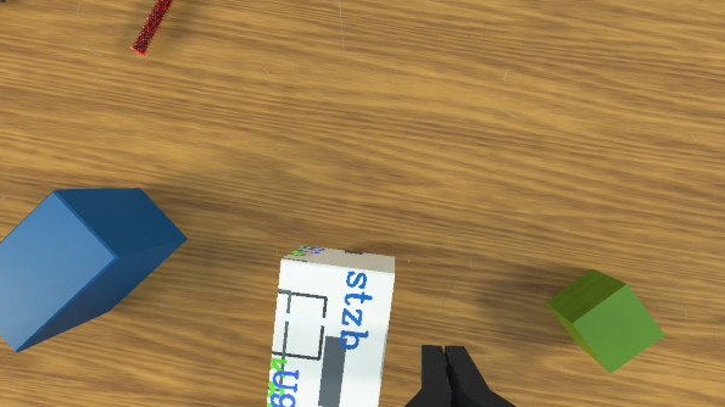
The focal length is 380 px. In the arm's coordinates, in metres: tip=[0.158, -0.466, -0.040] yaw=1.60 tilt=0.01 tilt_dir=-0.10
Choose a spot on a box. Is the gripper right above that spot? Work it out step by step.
Box: pixel (323, 373)
Going straight down, the gripper lands at: (429, 323)
Gap right in the picture ≈ -0.044 m
Gap up in the picture ≈ -0.008 m
Picture right, in the arm's axes = (cos(yaw), sin(yaw)) = (cos(1.60), sin(1.60)) = (-0.029, 1.000)
Picture up, in the arm's axes = (-sin(yaw), cos(yaw)) = (-1.000, -0.029)
Move = gap right × picture right + gap up × picture up = -0.044 × (-0.029, 1.000) + (-0.008) × (-1.000, -0.029) = (0.009, -0.044) m
New position = tip + move = (0.158, -0.466) + (0.009, -0.044) = (0.167, -0.510) m
Length of the move = √(0.009² + (-0.044)²) = 0.045 m
Lined up (within 0.02 m)? 0.045 ≥ 0.02, so no
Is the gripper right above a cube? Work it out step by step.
Cube: pixel (606, 319)
Going straight down, the gripper lands at: (429, 323)
Gap right in the picture ≈ 0.067 m
Gap up in the picture ≈ 0.013 m
Picture right, in the arm's axes = (cos(yaw), sin(yaw)) = (cos(1.60), sin(1.60)) = (-0.029, 1.000)
Picture up, in the arm's axes = (-sin(yaw), cos(yaw)) = (-1.000, -0.029)
Move = gap right × picture right + gap up × picture up = 0.067 × (-0.029, 1.000) + 0.013 × (-1.000, -0.029) = (-0.015, 0.067) m
New position = tip + move = (0.158, -0.466) + (-0.015, 0.067) = (0.143, -0.399) m
Length of the move = √((-0.015)² + 0.067²) = 0.069 m
Lined up (within 0.02 m)? 0.069 ≥ 0.02, so no
